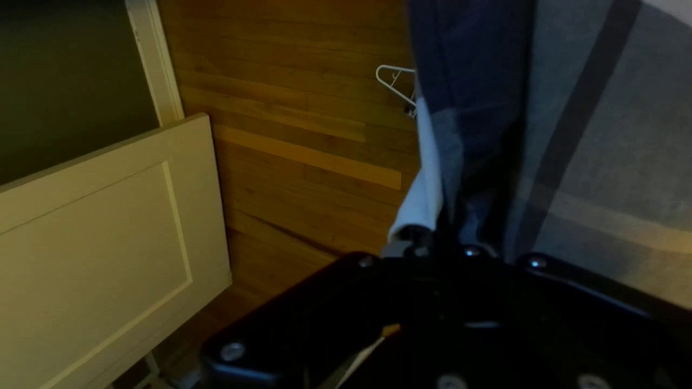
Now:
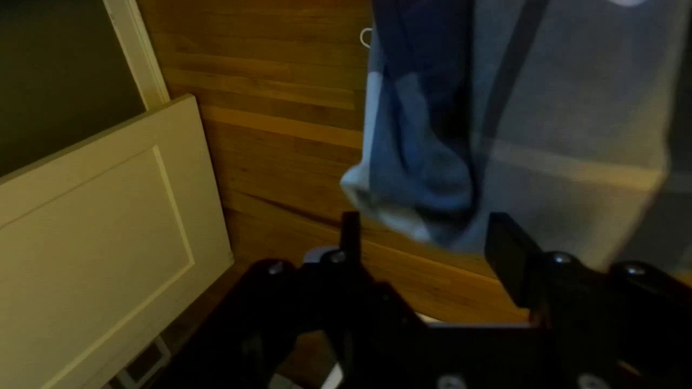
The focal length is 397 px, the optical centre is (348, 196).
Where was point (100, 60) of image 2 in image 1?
[120, 74]
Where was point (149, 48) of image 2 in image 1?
[169, 67]
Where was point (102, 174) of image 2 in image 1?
[109, 187]
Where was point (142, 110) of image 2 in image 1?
[156, 126]
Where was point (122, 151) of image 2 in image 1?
[132, 165]
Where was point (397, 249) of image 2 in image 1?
hidden
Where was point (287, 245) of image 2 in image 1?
[287, 270]
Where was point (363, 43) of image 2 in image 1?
[378, 79]
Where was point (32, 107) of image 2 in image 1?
[48, 116]
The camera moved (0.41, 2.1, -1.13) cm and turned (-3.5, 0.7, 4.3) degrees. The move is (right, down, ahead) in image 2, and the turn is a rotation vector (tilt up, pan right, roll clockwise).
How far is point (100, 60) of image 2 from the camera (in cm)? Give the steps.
In image 1: (120, 74)
Lens distortion: small
Corrected for the turn = (120, 74) rotated by (3.5, -0.7, -4.3) degrees = (99, 64)
Shift in y = 64 - 60 = 4 px, too small to triangulate
Estimated depth ≈ 143.1 cm
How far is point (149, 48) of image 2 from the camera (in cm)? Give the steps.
In image 1: (169, 67)
Lens distortion: small
Corrected for the turn = (169, 67) rotated by (3.5, -0.7, -4.3) degrees = (149, 53)
Shift in y = 53 - 48 = 5 px, too small to triangulate
Estimated depth ≈ 155.9 cm
